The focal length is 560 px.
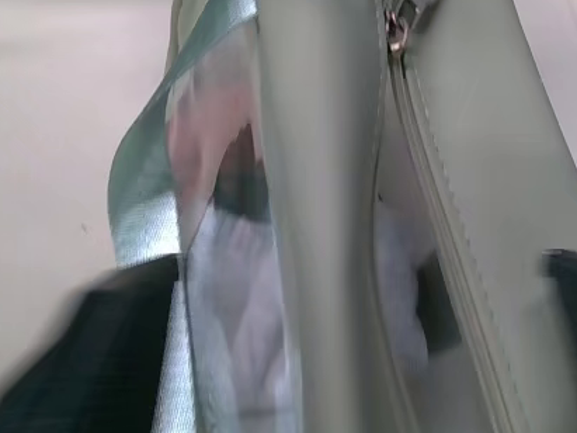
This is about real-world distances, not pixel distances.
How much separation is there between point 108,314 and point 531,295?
72 mm

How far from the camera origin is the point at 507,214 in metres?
0.11

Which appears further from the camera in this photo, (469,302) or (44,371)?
(469,302)

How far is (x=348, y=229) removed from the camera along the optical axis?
8.6cm

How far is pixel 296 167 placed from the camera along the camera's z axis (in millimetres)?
91

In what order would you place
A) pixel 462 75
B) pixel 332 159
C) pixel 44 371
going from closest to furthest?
pixel 44 371 < pixel 332 159 < pixel 462 75

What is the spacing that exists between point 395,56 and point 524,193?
0.04m

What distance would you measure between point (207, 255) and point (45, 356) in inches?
1.80

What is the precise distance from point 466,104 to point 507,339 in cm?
5.1

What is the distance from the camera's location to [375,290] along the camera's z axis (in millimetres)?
86

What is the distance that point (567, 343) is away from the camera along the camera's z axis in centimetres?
8.5

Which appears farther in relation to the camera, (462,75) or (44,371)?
(462,75)

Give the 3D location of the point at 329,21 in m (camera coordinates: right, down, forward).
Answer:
(0.007, -0.034, 0.099)

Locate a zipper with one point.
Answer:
(396,37)

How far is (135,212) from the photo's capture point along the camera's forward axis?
139 millimetres

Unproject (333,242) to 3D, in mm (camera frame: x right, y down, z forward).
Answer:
(7, 4, 85)

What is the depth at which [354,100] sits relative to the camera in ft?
0.31

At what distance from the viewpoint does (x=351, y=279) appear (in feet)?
0.27
